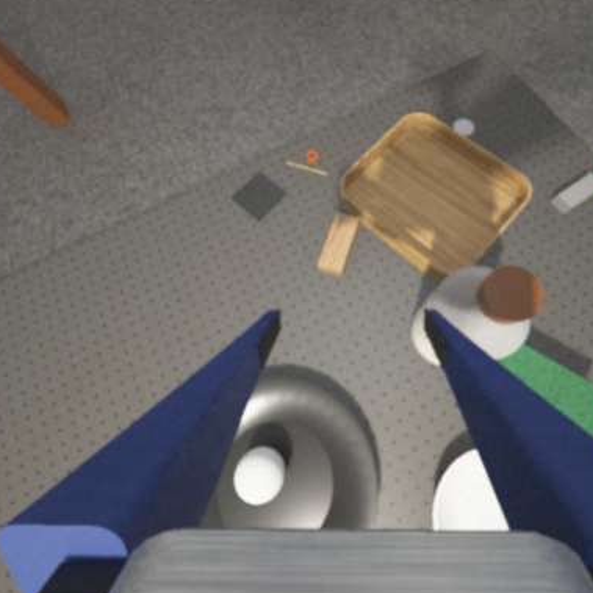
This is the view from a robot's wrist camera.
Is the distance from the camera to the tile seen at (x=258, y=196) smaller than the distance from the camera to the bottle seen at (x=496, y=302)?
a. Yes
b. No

b. No

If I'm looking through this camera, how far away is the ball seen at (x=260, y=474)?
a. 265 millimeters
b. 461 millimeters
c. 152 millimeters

a. 265 millimeters

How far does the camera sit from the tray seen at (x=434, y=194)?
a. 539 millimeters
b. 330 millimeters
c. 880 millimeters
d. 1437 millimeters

b. 330 millimeters

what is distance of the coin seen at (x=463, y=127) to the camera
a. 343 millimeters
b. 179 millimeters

a. 343 millimeters

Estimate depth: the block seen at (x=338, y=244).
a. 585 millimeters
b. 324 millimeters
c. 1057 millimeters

b. 324 millimeters

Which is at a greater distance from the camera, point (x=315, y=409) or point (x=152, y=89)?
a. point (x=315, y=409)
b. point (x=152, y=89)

b. point (x=152, y=89)

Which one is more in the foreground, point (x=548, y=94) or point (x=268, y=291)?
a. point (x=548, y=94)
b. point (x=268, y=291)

b. point (x=268, y=291)

